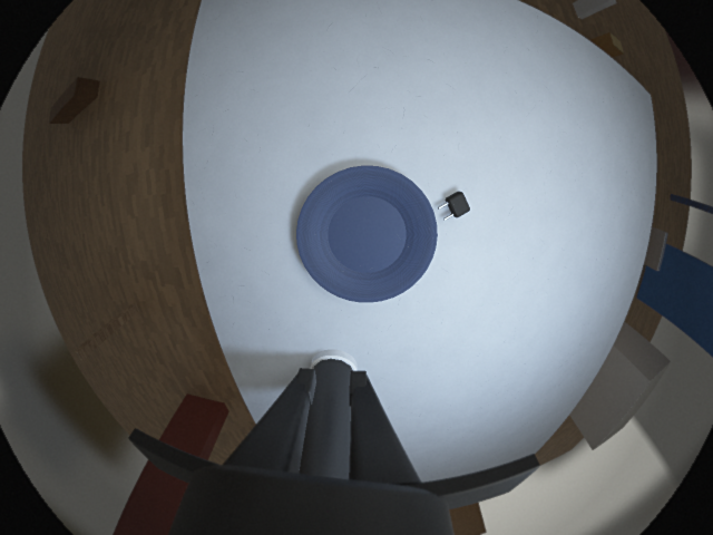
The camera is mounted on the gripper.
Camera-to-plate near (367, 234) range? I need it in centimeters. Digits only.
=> 34.9
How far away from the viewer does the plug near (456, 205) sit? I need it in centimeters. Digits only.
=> 31.9
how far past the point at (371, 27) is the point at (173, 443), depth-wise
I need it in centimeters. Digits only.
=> 82.4
